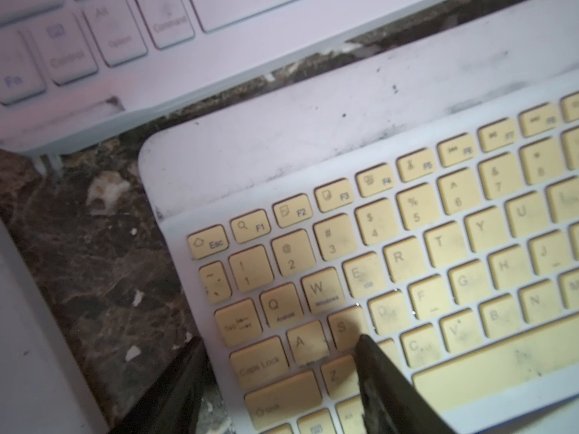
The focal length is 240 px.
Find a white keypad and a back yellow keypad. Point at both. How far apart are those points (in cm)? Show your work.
White keypad: at (110, 18), depth ≈ 8.1 cm
Back yellow keypad: at (455, 246), depth ≈ 9.2 cm
Difference across the image ≈ 14.3 cm
Depth difference = 9.2 − 8.1 = 1.1 cm
Distance = √(difference across the image² + depth difference²) = √(14.3² + 1.1²) = 14.3 cm
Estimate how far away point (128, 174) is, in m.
0.091
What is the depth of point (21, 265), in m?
0.086
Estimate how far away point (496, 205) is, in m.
0.092
